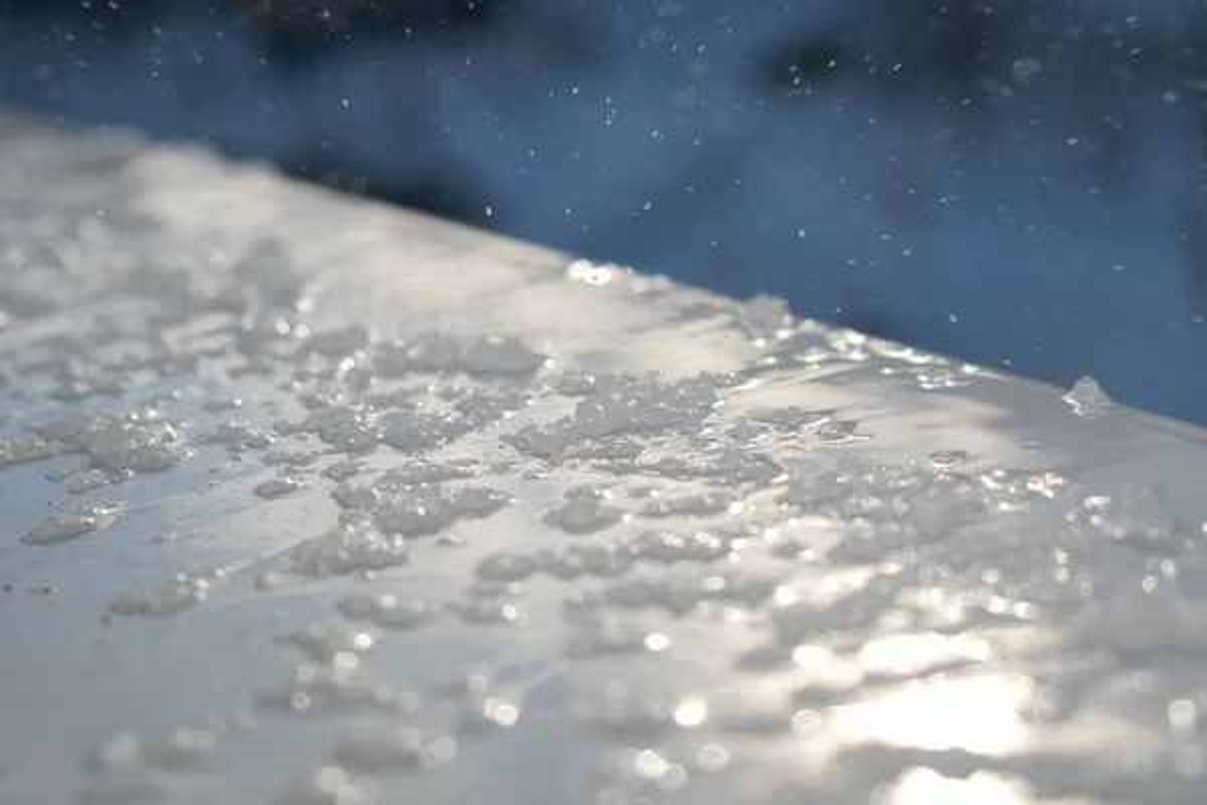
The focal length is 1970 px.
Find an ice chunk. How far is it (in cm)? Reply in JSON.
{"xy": [71, 524], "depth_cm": 27.8}
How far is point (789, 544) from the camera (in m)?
0.26
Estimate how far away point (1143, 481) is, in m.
0.28
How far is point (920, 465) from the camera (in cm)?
28.7
